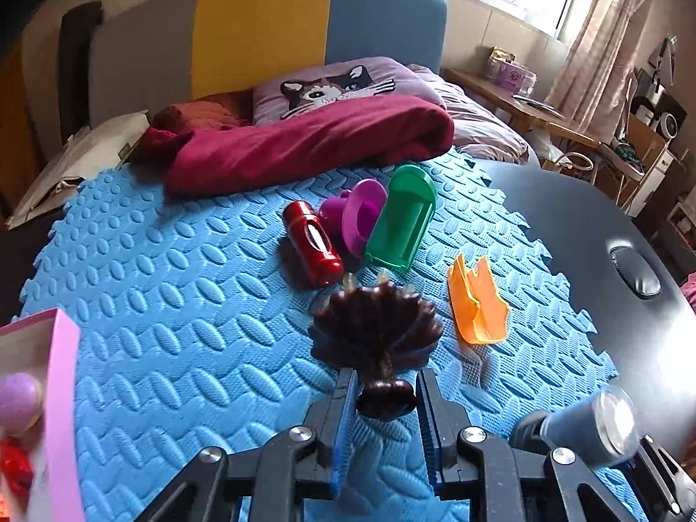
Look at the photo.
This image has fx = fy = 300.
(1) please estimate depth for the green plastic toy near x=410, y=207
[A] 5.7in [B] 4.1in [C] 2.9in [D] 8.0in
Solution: D
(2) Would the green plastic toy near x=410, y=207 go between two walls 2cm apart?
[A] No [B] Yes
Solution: A
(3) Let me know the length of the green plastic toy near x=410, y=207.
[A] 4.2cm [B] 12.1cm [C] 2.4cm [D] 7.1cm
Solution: D
